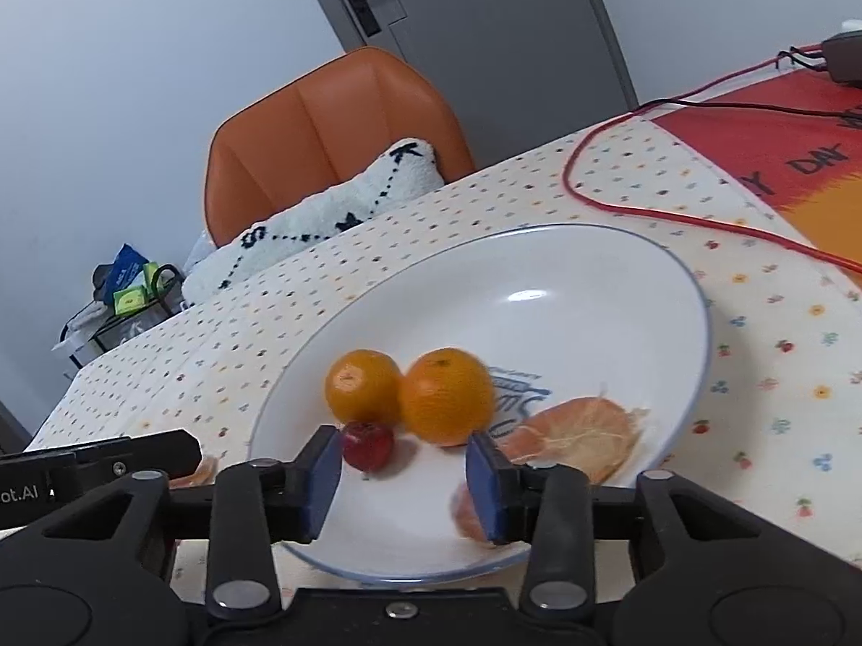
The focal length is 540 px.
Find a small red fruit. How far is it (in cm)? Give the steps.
Position in the image: (367, 445)
Opposite edges: (369, 423), (369, 474)
Size in pixels = 474 - 423 = 51 px
Actual size ≈ 2.3 cm
Depth = focal length × actual size / size in pixels = 540 × 2.3 / 51 = 24.4 cm
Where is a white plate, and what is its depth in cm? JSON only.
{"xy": [589, 282], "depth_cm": 25.5}
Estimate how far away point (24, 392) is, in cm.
245.8
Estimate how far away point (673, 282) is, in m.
0.203
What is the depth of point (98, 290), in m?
2.030
